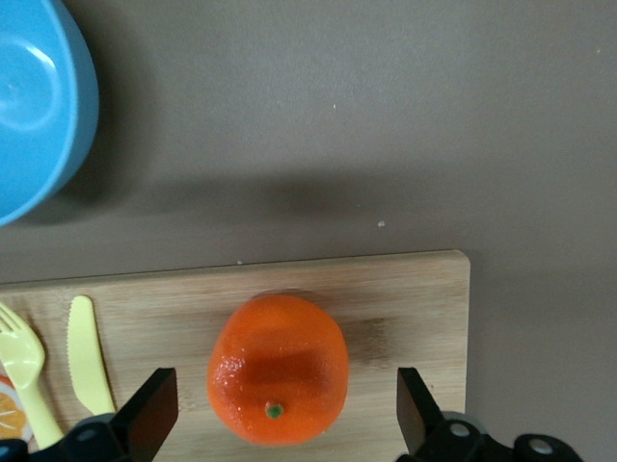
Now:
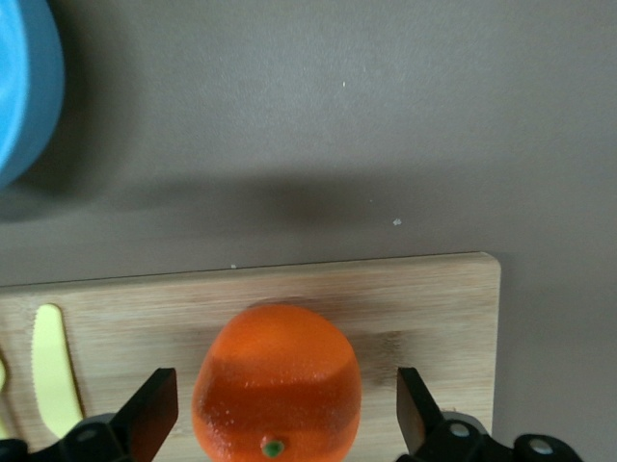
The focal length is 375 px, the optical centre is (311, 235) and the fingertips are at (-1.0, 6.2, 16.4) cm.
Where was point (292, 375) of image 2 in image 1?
[290, 352]
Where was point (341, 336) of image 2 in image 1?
[332, 321]
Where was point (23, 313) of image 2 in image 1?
[60, 303]
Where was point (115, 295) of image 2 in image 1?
[138, 288]
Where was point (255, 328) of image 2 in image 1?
[259, 314]
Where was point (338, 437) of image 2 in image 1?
[329, 403]
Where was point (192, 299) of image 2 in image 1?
[204, 291]
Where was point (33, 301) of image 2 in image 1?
[68, 293]
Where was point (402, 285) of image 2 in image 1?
[385, 278]
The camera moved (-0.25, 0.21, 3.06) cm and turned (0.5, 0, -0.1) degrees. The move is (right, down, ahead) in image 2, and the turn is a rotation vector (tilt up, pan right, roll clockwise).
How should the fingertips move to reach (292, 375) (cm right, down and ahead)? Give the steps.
Match in image 1: (290, 352)
Lens distortion: small
Without the rotation = (290, 352) rotated by (-0.5, 0, 0.1) degrees = (290, 356)
Parallax in y = 356 − 375 = -19 px
Pixels from centre = 356 − 235 = 121 px
Depth = (focal length × move down − pixels from centre × move ahead) / parallax = (375 × 0.21 − 121 × 3.06) / (-19) = (78.75 − 370.26) / (-19) = -291.51 / (-19) = 15.3 cm
Right of the camera = (x − centre x) × depth / focal length = (292 − 311) × 15.3 / 375 = -0.8 cm
Down from the camera = (y − centre y) × depth / focal length = (375 − 235) × 15.3 / 375 = 5.7 cm
Offset = (right, down, depth) − fingertips = (-0.8, 5.7, 15.3) − (-1.0, 6.2, 16.4) = (0.2, -0.5, -1.1) cm
Would the fingertips close on that exact spot? yes
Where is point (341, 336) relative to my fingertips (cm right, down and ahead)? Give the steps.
Match in image 1: (332, 321)
Lens distortion: small
Without the rotation = (332, 321) rotated by (-0.5, 0, 0.1) degrees = (332, 324)
Parallax in y = 324 − 336 = -12 px
Pixels from centre = 324 − 235 = 89 px
Depth = (focal length × move down − pixels from centre × move ahead) / parallax = (375 × 0.21 − 89 × 3.06) / (-12) = (78.75 − 272.34) / (-12) = -193.59 / (-12) = 16.1 cm
Right of the camera = (x − centre x) × depth / focal length = (341 − 311) × 16.1 / 375 = 1.3 cm
Down from the camera = (y − centre y) × depth / focal length = (336 − 235) × 16.1 / 375 = 4.3 cm
Offset = (right, down, depth) − fingertips = (1.3, 4.3, 16.1) − (-1.0, 6.2, 16.4) = (2.3, -1.9, -0.3) cm
Would the fingertips close on that exact spot? no
